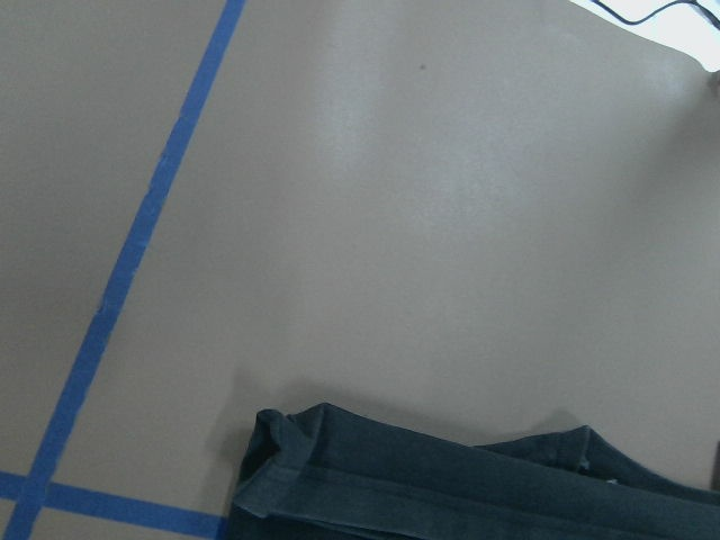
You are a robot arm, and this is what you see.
The point at (8, 19) has a depth from the camera of 26.4 cm.
A string stretched from the point at (171, 315) to the point at (8, 19) would measure 17.4 cm.
The point at (620, 326) has a depth from the camera of 33.2 cm.
